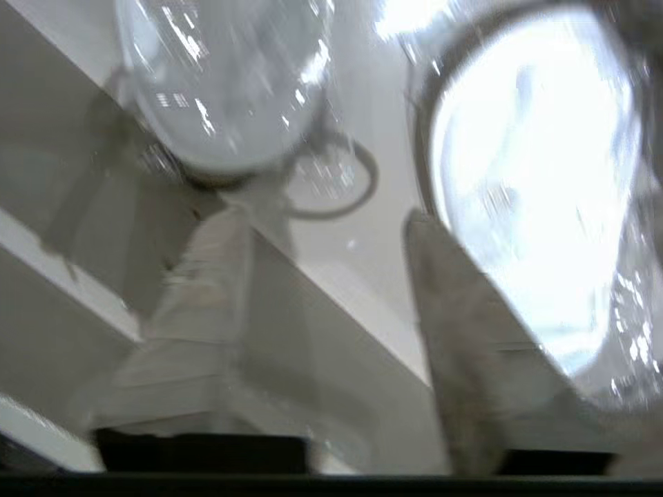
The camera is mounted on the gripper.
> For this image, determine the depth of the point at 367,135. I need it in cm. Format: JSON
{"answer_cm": 29.9}
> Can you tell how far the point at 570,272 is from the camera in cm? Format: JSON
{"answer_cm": 29.9}
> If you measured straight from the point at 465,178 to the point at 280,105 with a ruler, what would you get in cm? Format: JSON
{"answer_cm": 12.2}
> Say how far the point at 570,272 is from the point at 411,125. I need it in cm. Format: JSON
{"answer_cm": 13.9}
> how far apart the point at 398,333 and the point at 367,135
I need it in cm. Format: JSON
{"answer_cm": 16.6}
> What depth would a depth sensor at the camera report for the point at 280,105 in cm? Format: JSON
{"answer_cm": 24.0}
